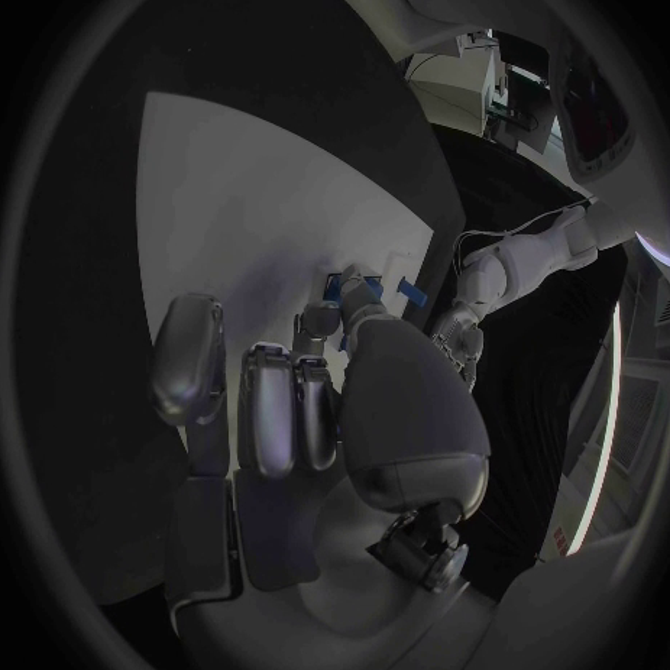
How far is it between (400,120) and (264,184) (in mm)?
167

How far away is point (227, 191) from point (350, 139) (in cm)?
10.6

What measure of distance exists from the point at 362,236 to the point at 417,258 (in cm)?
19.4

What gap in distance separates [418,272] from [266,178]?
37.3 centimetres

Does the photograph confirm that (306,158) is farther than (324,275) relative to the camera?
No

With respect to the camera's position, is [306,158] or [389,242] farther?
[389,242]

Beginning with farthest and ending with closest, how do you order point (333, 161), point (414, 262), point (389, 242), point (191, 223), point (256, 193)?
point (414, 262) > point (389, 242) > point (333, 161) > point (256, 193) > point (191, 223)

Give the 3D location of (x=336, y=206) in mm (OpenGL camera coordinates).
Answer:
(1, 87, -151)

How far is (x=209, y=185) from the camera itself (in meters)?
0.078

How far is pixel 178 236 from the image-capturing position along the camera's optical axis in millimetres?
78

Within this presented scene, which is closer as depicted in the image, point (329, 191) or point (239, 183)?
point (239, 183)

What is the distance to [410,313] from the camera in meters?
0.469

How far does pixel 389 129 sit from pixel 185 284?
0.211m

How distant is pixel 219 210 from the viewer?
0.089 meters

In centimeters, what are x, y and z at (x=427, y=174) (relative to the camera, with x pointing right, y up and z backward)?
(14.4, 19.9, -24.3)

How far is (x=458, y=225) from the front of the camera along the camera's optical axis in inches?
20.26

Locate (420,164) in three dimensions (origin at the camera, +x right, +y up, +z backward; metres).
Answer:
(0.120, 0.190, -0.217)

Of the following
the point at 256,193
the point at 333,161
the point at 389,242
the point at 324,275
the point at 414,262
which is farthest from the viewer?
the point at 414,262

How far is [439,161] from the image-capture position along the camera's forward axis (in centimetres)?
25.1

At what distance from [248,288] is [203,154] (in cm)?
7.6

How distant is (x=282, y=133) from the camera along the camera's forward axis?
9.2 centimetres

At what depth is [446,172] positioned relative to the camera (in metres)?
0.290

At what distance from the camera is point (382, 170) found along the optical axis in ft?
0.565
